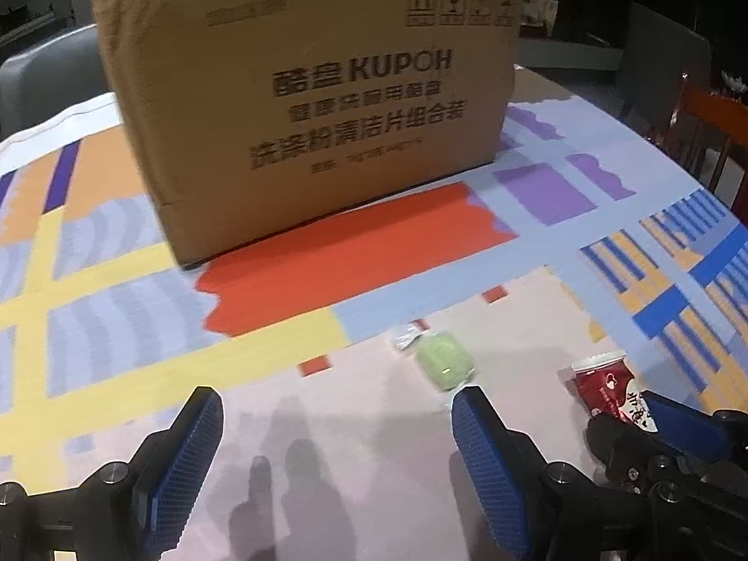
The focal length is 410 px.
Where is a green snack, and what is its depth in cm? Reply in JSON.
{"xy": [442, 358], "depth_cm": 16.9}
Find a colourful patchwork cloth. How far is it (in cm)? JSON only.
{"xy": [32, 332], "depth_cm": 19.2}
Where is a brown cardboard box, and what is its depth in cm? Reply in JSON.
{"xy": [284, 90], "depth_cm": 16.9}
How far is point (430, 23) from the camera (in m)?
0.17
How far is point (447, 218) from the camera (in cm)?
24.3
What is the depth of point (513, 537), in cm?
6.6
